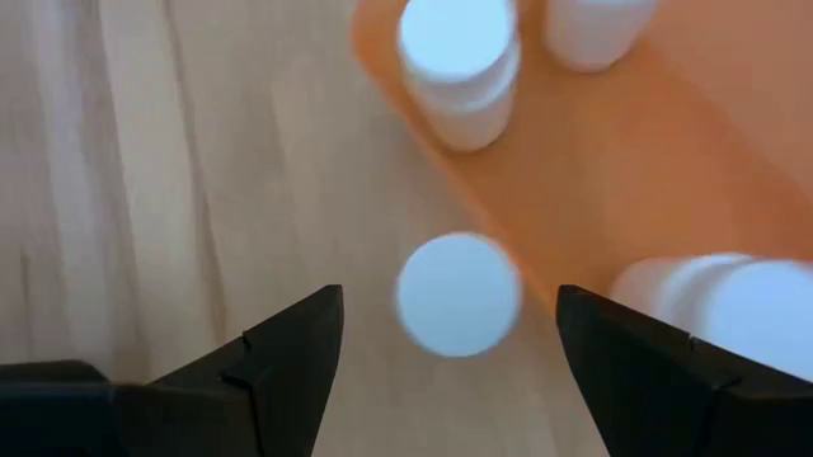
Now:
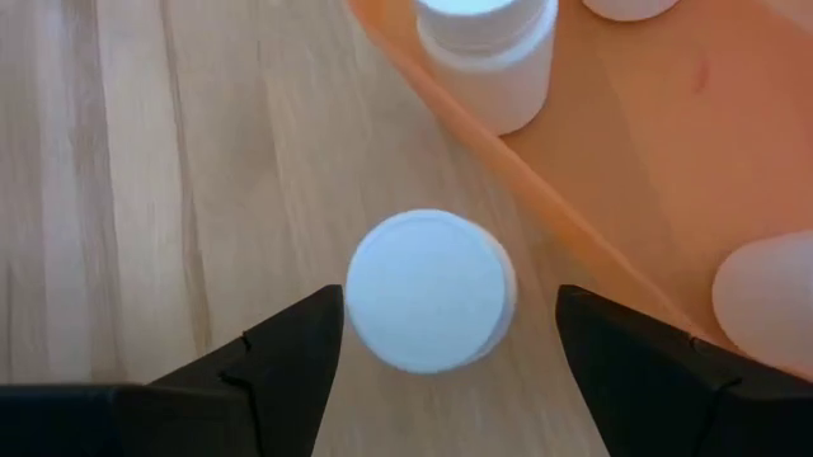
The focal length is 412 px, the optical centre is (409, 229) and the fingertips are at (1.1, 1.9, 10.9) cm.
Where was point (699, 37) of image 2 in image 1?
[634, 91]
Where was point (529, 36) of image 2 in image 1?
[493, 88]
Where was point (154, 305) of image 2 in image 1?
[171, 285]
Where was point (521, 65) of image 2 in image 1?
[484, 110]
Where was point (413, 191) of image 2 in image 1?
[397, 194]
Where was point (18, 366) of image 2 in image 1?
[39, 338]
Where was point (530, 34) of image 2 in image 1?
[494, 87]
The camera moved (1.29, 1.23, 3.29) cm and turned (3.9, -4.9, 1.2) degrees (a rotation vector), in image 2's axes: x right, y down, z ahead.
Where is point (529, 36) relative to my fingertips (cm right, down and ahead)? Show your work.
Same point in image 1: (493, 88)
Lens distortion: small
With the camera's turn undone = (493, 88) rotated by (-3.9, 4.9, -1.2) degrees = (526, 114)
Disparity in y = 114 - 36 = 78 px
Pixels from centre = 114 - 229 = -115 px
Depth = (focal length * move down - pixels from centre * move ahead) / disparity = (412 * 1.23 - (-115) * 3.29) / 78 = (506.76 - (-378.35)) / 78 = 885.11 / 78 = 11.3 cm
Right of the camera = (x - centre x) * depth / focal length = (529 - 409) * 11.3 / 412 = 3.3 cm
Down from the camera = (y - centre y) * depth / focal length = (36 - 229) * 11.3 / 412 = -5.3 cm
From the fingertips = (right, down, depth) - fingertips = (3.3, -5.3, 11.3) - (1.1, 1.9, 10.9) = (2.2, -7.2, 0.4) cm
If I closed now, would that point be between the fingertips? no
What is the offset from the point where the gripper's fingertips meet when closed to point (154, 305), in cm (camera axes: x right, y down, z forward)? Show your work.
Same point in image 1: (171, 285)
Lens distortion: small
With the camera's turn undone = (171, 285) rotated by (-3.9, 4.9, -1.2) degrees = (215, 315)
Disparity in x = 215 - 154 = 61 px
Pixels from centre = 215 - 409 = -194 px
Depth = (focal length * move right - pixels from centre * move ahead) / disparity = (412 * 1.29 - (-194) * 3.29) / 61 = (531.48 - (-638.26)) / 61 = 1169.74 / 61 = 19.2 cm
Right of the camera = (x - centre x) * depth / focal length = (154 - 409) * 19.2 / 412 = -11.9 cm
Down from the camera = (y - centre y) * depth / focal length = (305 - 229) * 19.2 / 412 = 3.5 cm
From the fingertips = (right, down, depth) - fingertips = (-11.9, 3.5, 19.2) - (1.1, 1.9, 10.9) = (-13.0, 1.6, 8.3) cm
If I closed now, would that point be between the fingertips? no
